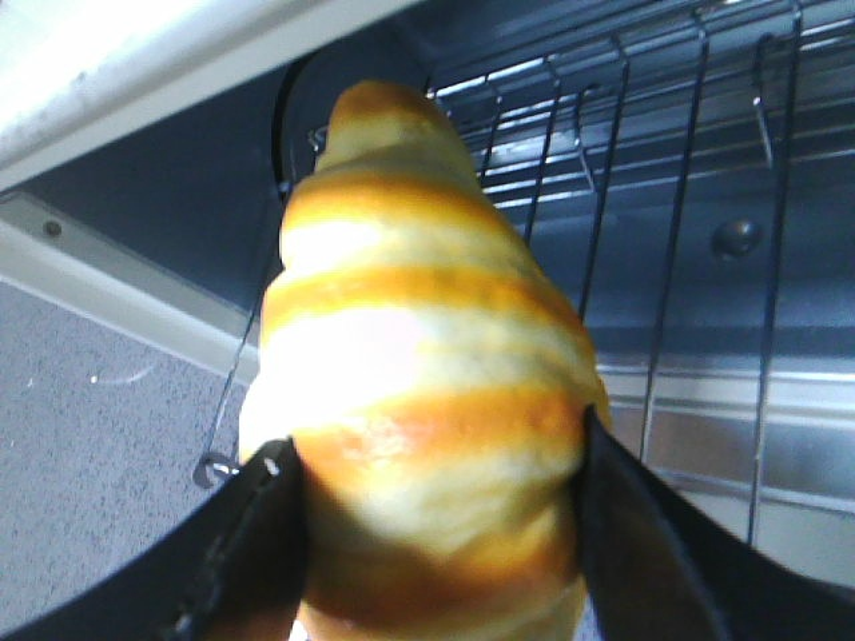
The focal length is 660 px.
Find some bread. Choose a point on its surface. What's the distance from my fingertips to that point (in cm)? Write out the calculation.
Where the fingertips would meet: pixel (440, 485), depth ≈ 11.7 cm
Bread: pixel (429, 377), depth ≈ 9.8 cm
Ahead = object depth - fingertip depth = 9.8 - 11.7 = -1.9 cm
Right of the fingertips ≈ -0.2 cm
Down from the fingertips ≈ -2.1 cm
Total distance = sqrt(ahead^2 + right^2 + down^2) = sqrt((-1.9)^2 + (-0.2)^2 + (-2.1)^2) = 2.8 cm
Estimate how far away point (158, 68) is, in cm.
9.1
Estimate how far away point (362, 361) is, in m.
0.100
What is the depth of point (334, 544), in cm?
10.2
